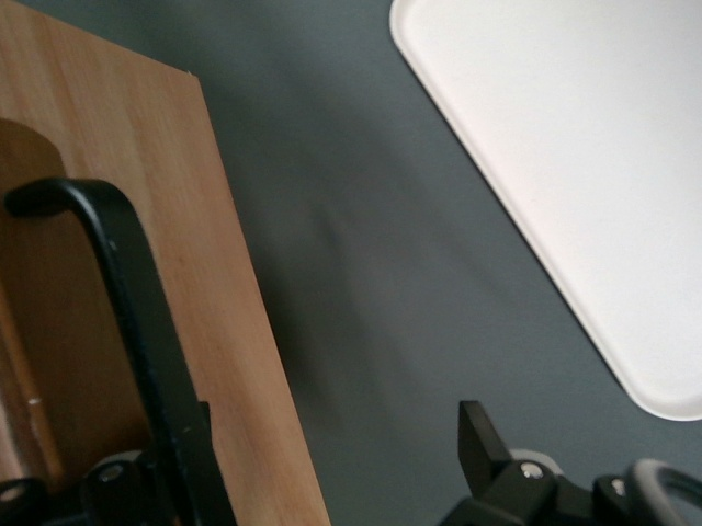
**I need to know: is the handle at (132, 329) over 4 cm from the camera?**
yes

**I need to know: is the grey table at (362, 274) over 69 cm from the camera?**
no

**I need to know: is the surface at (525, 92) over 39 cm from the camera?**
no

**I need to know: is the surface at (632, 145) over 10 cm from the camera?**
yes

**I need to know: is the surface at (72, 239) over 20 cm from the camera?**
no

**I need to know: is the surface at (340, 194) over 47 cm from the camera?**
no

